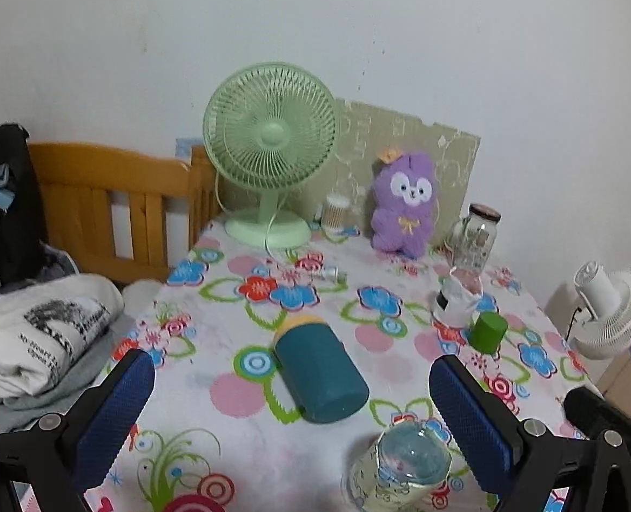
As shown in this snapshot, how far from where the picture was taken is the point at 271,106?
462 mm

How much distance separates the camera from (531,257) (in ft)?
2.630

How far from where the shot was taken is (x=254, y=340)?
385mm

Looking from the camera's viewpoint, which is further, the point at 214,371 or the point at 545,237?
the point at 545,237

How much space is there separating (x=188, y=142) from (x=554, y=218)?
96.6 cm

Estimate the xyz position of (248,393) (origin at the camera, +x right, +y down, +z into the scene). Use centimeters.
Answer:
(-6.6, 14.0, 31.1)

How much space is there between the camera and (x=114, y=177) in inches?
26.47

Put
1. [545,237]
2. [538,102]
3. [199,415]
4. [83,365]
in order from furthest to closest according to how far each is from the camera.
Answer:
1. [545,237]
2. [538,102]
3. [83,365]
4. [199,415]

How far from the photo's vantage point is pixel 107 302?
0.555 meters

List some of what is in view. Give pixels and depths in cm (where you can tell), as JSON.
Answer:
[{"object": "yellow cap", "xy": [299, 322], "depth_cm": 34.6}, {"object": "green fan", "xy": [267, 149], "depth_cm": 48.4}, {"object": "small green cup", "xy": [488, 330], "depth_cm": 42.1}, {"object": "white fan", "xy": [611, 312]}, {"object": "pale printed band", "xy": [379, 489]}, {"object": "white dispenser", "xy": [454, 295], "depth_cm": 46.2}]

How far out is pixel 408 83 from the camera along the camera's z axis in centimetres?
62.6

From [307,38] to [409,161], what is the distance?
33.9 centimetres

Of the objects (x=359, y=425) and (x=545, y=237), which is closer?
(x=359, y=425)

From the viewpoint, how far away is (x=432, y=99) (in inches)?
25.19

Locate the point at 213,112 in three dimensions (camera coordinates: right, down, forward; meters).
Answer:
(-0.155, -0.224, 0.464)

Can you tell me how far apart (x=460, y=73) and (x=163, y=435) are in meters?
0.815

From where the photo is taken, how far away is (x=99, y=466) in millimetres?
58

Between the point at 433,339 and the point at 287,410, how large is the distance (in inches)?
9.66
